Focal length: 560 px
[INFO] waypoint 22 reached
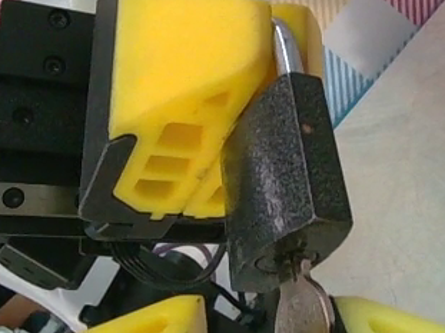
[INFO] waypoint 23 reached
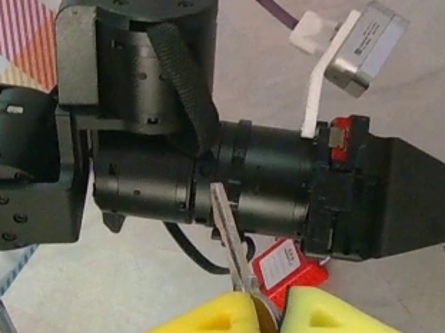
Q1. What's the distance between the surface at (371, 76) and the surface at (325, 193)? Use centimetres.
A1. 6.8 cm

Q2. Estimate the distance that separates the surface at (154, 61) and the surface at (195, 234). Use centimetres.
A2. 31.0 cm

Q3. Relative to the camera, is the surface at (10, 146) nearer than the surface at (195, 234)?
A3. yes

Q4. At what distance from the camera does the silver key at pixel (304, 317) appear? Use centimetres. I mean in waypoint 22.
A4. 8.8 cm

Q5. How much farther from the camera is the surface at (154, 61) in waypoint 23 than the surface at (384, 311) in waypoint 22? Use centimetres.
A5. 14.4 cm

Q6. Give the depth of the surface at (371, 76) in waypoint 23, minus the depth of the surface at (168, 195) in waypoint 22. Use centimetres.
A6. 13.6 cm

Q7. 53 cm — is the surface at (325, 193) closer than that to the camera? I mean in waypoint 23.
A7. yes

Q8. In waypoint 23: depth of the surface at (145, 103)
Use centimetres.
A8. 23.9 cm

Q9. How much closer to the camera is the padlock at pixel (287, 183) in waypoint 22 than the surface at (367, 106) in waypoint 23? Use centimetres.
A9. 36.4 cm

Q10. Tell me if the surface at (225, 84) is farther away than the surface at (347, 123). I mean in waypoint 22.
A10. no

